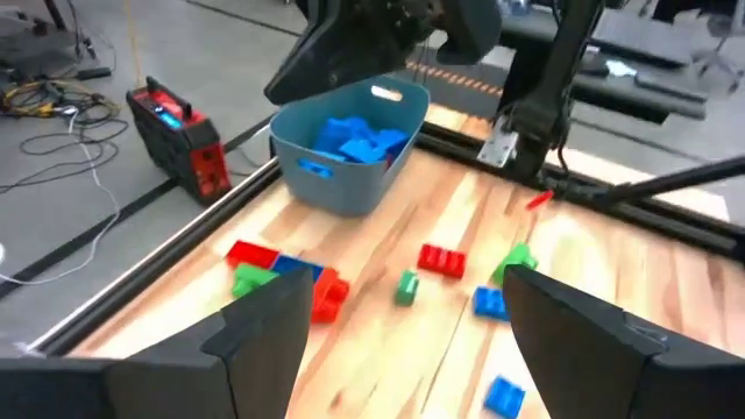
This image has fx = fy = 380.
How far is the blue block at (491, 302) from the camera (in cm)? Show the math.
Real size: about 3.6 cm
Opposite edges: (489, 316), (494, 289)
Size in the image = sqrt((494 - 489)^2 + (316 - 289)^2) = 27 px
Depth = focal length * real size / size in the image = 380 * 3.6 / 27 = 50.7 cm
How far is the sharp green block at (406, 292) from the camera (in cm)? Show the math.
Real size: about 4.2 cm
Opposite edges: (402, 305), (412, 273)
Size in the image = sqrt((412 - 402)^2 + (305 - 273)^2) = 34 px
Depth = focal length * real size / size in the image = 380 * 4.2 / 34 = 46.9 cm
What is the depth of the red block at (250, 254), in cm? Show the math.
Real size: about 6.4 cm
Opposite edges: (227, 254), (277, 256)
Size in the image = sqrt((277 - 227)^2 + (256 - 254)^2) = 50 px
Depth = focal length * real size / size in the image = 380 * 6.4 / 50 = 48.6 cm
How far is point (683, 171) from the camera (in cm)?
56.0
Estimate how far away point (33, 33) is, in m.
2.586
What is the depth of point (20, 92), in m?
2.239
